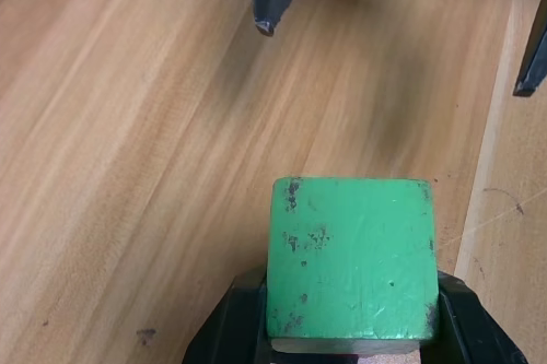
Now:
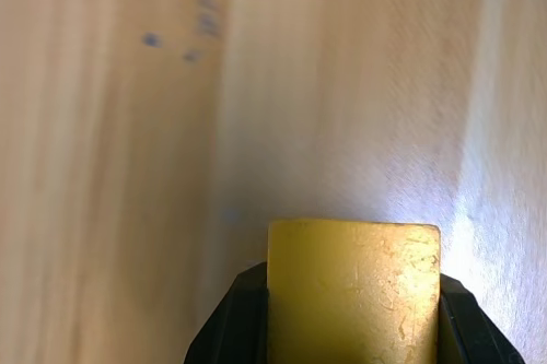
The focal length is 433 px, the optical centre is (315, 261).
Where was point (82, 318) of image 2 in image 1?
out of view
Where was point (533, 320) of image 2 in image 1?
out of view
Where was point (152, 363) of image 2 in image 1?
out of view
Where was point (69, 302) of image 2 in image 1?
out of view
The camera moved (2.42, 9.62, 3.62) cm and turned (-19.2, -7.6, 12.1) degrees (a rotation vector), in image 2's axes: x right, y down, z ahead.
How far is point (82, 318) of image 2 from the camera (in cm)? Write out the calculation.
In image 1: out of view, so can't triangulate
Depth ≈ 14.1 cm
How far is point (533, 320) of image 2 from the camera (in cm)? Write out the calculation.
In image 1: out of view, so can't triangulate
Depth ≈ 13.2 cm
